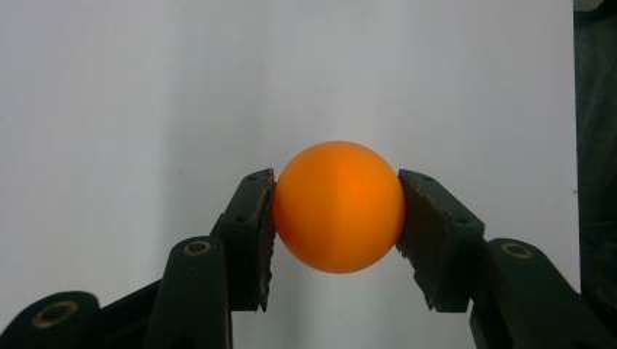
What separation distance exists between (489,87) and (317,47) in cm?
11.8

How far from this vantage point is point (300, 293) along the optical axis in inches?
8.46

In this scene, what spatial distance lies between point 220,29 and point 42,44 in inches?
5.89

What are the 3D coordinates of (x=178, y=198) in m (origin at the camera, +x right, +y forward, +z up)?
(-0.095, 0.230, -0.017)

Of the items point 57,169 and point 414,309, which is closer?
point 414,309

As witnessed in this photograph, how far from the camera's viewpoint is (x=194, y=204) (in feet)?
0.749

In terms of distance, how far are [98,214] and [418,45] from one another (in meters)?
0.263

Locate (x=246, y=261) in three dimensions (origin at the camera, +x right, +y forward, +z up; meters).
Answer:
(-0.013, 0.068, -0.019)

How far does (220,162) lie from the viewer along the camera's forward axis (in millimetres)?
228

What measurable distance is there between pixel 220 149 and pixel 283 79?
0.067m

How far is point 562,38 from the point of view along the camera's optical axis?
20.1cm

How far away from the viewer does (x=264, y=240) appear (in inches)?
2.91

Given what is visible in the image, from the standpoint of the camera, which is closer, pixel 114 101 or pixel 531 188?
pixel 531 188

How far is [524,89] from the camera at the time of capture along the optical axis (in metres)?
0.203

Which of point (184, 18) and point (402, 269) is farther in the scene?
point (184, 18)

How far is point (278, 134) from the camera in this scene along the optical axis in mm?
223

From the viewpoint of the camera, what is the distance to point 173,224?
0.230 metres

